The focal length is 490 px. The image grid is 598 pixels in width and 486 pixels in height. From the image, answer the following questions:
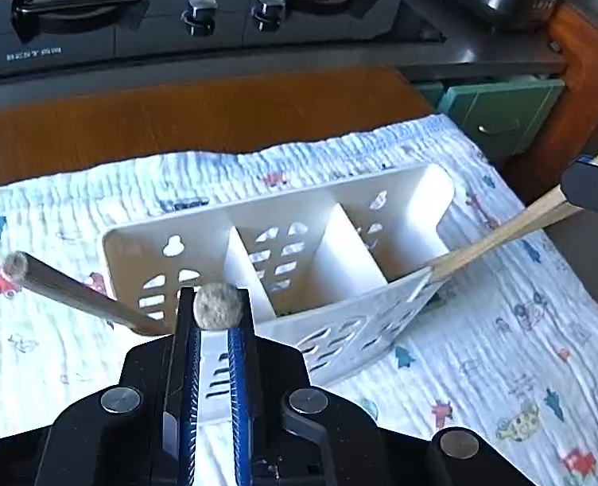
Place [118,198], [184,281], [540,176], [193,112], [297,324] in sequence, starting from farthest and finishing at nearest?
[540,176]
[193,112]
[118,198]
[184,281]
[297,324]

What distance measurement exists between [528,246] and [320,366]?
0.990ft

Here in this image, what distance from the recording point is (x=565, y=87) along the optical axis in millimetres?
960

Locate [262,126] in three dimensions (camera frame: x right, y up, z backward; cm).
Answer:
(-3.6, 11.8, -49.2)

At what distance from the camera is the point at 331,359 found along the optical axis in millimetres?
285

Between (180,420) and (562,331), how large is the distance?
1.439ft

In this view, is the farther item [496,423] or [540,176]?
[540,176]

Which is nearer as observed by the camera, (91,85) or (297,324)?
(297,324)

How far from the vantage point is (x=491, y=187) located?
51.8cm

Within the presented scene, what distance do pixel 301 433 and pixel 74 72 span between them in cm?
54.1

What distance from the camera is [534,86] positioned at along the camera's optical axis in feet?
2.842

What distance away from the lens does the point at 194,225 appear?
0.225 meters

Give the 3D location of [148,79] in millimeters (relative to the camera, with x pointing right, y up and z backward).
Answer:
(-170, 185, -519)

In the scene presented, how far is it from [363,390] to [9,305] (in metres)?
0.256

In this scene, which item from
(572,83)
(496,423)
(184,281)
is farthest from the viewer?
(572,83)

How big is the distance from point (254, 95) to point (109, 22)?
0.807ft

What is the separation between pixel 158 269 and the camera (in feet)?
0.772

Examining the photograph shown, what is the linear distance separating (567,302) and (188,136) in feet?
1.355

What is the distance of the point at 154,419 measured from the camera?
0.250ft

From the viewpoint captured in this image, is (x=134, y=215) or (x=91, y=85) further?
(x=91, y=85)

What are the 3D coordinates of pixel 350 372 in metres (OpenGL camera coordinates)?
(0.038, -0.092, -0.340)

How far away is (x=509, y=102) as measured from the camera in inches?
33.58

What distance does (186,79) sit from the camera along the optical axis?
0.536 m
